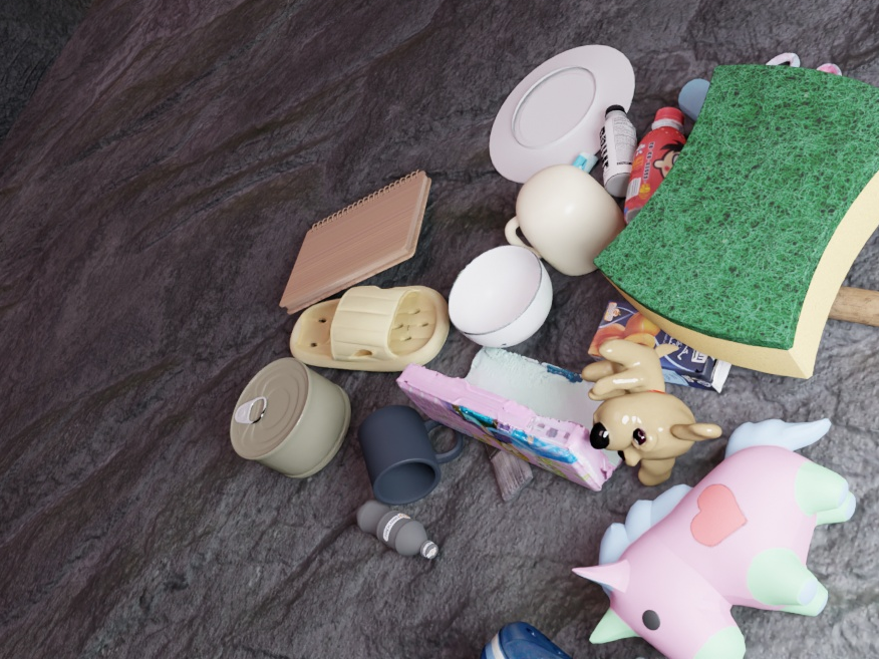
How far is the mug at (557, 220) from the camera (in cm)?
97.9
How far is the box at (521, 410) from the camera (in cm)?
88.9
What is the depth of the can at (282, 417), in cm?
109.3
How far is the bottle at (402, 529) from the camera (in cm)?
93.6
